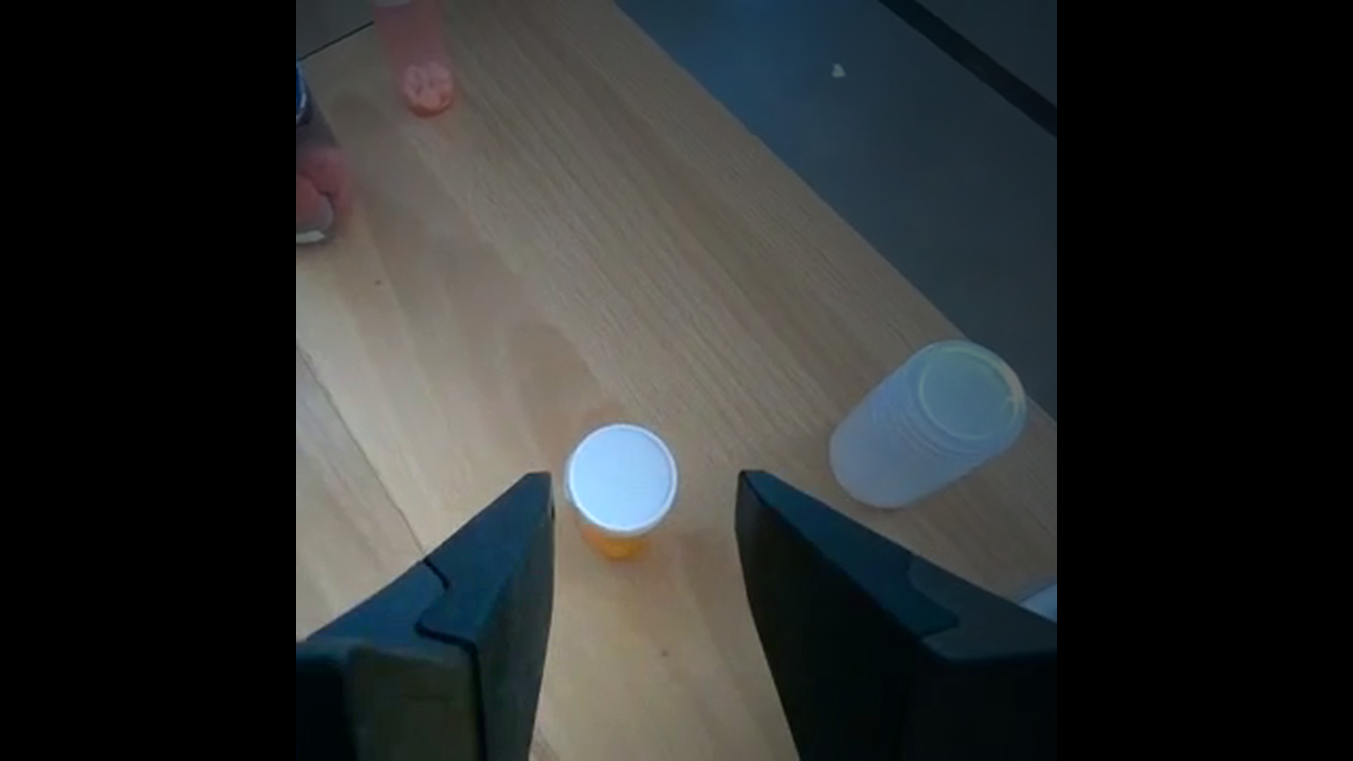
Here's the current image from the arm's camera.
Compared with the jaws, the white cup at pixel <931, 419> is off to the right.
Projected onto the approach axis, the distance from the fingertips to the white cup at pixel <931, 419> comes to 6 centimeters.
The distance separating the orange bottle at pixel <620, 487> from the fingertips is 5 centimeters.
